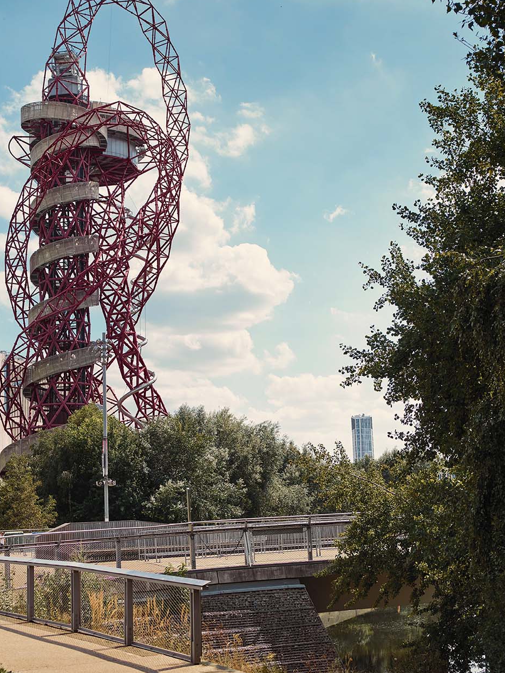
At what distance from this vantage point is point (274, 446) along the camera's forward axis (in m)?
49.9

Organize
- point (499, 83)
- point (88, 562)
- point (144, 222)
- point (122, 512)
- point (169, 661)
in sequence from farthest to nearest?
point (144, 222), point (122, 512), point (88, 562), point (499, 83), point (169, 661)

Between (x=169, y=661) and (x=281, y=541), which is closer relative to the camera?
(x=169, y=661)

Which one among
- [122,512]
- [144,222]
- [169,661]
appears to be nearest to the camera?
[169,661]

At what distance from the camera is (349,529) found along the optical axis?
1812cm

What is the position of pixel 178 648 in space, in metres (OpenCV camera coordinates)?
(-0.90, 3.82, 9.37)

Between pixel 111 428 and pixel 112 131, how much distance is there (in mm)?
30030

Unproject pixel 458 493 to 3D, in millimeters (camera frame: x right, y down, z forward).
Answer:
(2786, 2126, 10442)

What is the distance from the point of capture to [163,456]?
4461cm

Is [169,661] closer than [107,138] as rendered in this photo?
Yes

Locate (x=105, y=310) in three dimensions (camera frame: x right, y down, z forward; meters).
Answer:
(-11.74, -2.10, 61.50)

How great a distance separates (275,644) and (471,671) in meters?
9.35

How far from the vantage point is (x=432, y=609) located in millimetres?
13025

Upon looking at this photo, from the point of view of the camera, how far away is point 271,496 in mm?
48030

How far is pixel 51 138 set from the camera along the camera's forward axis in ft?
208

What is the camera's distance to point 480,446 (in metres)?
8.70

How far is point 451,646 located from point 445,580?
1.20 metres

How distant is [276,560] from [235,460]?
79.8 feet

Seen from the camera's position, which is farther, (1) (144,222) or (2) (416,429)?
(1) (144,222)

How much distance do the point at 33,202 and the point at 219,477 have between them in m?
31.9

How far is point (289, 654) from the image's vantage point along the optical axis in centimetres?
1962

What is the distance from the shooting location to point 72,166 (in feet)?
220

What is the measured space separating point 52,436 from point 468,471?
45.2 meters
